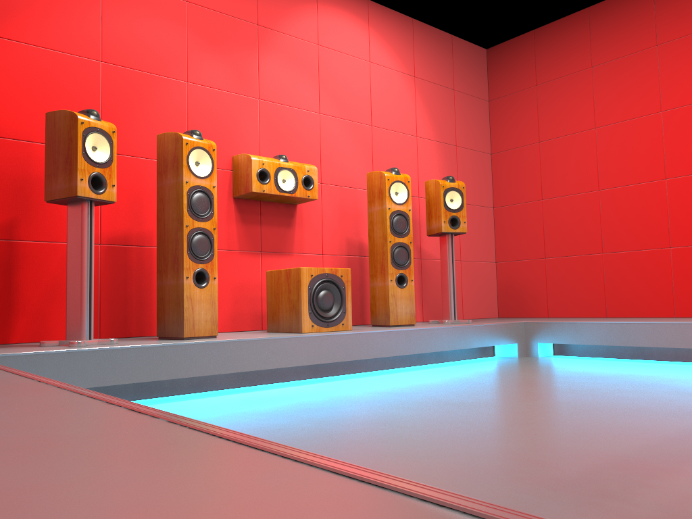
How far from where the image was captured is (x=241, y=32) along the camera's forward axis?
3.86m

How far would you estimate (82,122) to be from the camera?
2604 millimetres

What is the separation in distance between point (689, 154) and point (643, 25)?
1.07m

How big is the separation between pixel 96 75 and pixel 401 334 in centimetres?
221

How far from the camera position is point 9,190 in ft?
9.58

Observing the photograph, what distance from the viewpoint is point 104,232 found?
10.5ft

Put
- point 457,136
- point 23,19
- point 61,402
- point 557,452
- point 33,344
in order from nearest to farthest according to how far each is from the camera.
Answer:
point 61,402 → point 557,452 → point 33,344 → point 23,19 → point 457,136

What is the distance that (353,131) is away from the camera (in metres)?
4.43

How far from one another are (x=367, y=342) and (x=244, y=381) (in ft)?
2.31

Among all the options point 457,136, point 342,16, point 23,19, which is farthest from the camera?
point 457,136

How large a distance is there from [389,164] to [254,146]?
122 cm

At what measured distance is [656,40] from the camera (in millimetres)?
4424

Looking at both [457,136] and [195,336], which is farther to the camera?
[457,136]

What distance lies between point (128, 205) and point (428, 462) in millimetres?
2421

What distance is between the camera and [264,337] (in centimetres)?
287

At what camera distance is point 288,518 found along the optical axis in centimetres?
41

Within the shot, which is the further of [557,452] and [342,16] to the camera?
[342,16]

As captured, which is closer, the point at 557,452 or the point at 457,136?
the point at 557,452

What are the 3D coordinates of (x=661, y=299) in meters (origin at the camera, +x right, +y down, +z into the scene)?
(2.28, 0.29, 4.34)

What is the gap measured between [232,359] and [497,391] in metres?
1.20

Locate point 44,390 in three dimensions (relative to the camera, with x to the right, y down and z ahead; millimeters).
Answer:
(-569, 247, 1130)

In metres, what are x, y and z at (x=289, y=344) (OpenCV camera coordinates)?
(-0.28, 0.42, 2.97)

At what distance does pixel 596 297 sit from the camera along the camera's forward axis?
471cm
